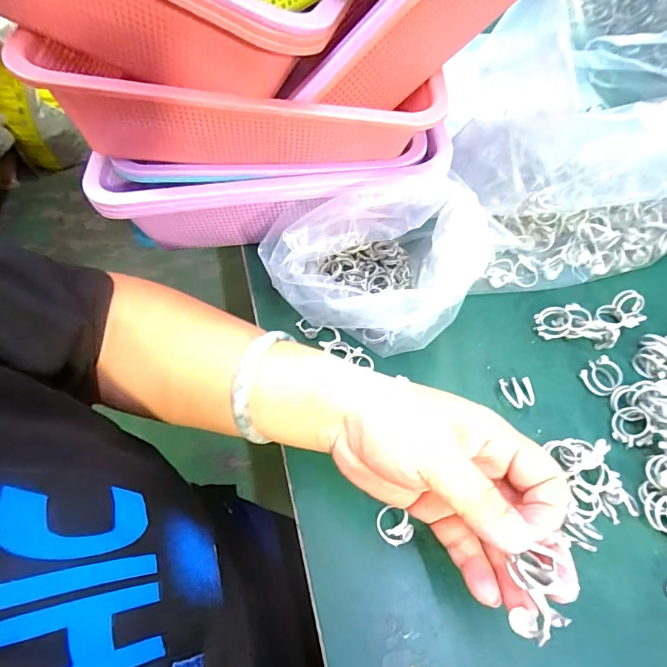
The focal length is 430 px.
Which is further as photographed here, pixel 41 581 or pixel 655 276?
pixel 655 276

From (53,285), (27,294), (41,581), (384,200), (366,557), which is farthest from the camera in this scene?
(384,200)

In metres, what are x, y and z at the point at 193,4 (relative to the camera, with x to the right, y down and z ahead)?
(-0.073, -0.170, 0.220)

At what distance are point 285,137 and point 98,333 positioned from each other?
0.197m

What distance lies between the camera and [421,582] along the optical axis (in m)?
0.258

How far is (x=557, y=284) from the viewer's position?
0.381 meters

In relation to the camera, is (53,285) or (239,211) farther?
(239,211)

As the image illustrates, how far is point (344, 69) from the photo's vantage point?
0.945 ft

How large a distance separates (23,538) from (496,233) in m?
0.326

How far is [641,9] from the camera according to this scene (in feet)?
2.074

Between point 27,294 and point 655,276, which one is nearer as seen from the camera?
point 27,294

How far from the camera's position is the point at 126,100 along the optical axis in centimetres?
27.3

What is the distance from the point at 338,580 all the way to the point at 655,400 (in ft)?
0.819

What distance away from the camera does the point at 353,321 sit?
1.021 feet

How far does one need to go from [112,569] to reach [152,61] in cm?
29.9

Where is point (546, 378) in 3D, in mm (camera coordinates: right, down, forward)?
(168, 35, 335)

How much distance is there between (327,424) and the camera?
22.2 cm

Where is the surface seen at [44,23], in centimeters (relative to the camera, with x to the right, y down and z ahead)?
(-18.5, -19.9, 27.3)

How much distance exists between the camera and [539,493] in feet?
0.651

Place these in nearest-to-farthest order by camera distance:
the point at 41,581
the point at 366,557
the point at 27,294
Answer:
the point at 41,581 → the point at 27,294 → the point at 366,557

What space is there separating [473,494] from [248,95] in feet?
0.895

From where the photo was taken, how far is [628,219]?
0.383m

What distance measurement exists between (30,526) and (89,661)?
5.0cm
